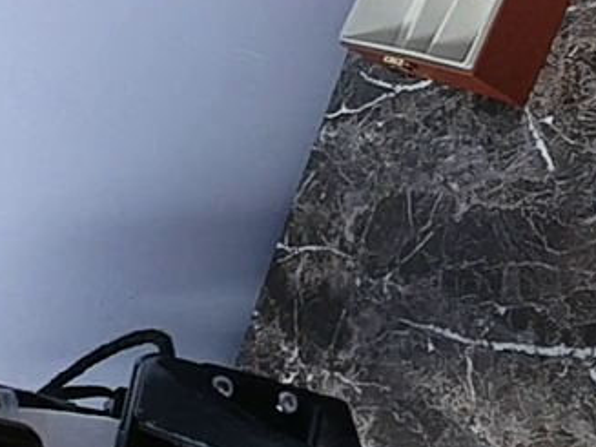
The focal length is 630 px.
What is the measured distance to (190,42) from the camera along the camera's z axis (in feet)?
2.300

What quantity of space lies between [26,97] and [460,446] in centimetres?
55.2

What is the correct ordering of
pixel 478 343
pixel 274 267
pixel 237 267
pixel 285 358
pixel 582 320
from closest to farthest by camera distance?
1. pixel 582 320
2. pixel 478 343
3. pixel 285 358
4. pixel 274 267
5. pixel 237 267

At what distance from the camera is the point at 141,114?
2.265 feet

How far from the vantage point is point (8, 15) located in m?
0.608

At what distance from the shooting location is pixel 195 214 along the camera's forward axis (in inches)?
29.03

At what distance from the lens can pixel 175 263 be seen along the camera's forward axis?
736mm

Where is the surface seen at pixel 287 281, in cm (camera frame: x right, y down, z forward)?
(-1.2, 6.4, 68.7)

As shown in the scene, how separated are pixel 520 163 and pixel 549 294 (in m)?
0.106

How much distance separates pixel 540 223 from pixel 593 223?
4.4 cm

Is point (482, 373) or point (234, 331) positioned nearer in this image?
point (482, 373)

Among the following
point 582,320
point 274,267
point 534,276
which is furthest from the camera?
point 274,267

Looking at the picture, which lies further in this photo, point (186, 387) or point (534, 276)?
point (534, 276)

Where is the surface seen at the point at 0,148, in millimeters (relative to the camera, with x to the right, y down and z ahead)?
(-325, -81, 629)

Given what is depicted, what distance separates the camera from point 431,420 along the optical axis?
0.430m

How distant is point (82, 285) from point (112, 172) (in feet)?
0.441

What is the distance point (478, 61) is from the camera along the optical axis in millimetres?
419

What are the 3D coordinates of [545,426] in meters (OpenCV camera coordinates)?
(0.149, 0.123, 0.344)

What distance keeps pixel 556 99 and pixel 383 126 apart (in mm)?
218

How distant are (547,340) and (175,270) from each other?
1.571ft

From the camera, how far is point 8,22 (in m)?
0.609

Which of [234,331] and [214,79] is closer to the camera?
[214,79]

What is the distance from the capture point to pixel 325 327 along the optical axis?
589mm
